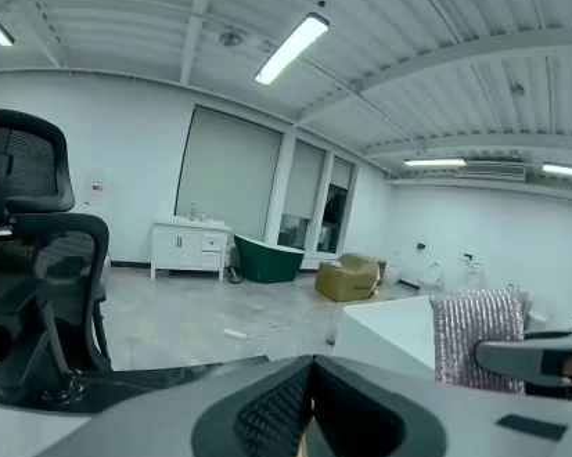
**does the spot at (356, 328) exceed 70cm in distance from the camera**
Yes

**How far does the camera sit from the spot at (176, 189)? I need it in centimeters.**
294.6cm

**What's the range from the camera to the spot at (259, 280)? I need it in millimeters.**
3076mm

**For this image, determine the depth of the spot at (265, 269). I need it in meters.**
3.043m

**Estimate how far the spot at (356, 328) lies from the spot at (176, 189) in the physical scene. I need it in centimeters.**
298.7cm

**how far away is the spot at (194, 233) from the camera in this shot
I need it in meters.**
2.675m

